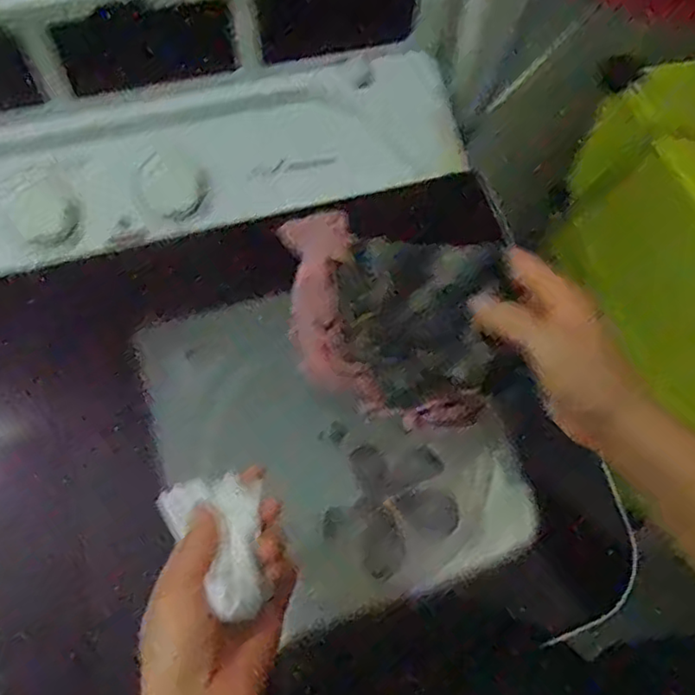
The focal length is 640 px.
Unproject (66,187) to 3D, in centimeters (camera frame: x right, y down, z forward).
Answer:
(-22.8, -13.0, 52.0)

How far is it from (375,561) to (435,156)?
1.147 ft

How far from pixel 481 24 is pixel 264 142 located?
206 mm

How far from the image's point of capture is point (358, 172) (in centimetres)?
57.1

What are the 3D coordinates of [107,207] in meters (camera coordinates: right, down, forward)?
(-0.198, -0.116, 0.530)

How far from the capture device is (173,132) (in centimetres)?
53.5

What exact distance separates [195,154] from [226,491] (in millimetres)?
304

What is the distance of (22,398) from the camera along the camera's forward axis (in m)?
0.505

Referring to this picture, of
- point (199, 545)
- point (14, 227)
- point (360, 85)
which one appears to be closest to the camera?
point (199, 545)

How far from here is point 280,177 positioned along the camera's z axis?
0.560m

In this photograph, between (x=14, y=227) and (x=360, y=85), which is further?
(x=360, y=85)

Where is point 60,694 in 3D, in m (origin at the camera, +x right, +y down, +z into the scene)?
(-0.207, 0.249, 0.461)

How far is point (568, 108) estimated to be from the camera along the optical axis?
539 mm

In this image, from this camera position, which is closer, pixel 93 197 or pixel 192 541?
pixel 192 541

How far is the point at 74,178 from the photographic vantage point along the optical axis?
0.521 metres

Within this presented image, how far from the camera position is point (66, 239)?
20.54 inches

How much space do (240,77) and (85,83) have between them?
4.96 inches

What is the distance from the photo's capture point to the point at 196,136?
54.0cm

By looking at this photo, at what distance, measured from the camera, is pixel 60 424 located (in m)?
0.517

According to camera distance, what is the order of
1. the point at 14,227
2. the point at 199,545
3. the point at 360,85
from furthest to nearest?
the point at 360,85 > the point at 14,227 > the point at 199,545

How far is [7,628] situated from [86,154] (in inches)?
14.37

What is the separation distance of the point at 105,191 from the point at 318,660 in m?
0.393

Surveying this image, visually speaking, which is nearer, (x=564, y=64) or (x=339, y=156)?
(x=564, y=64)
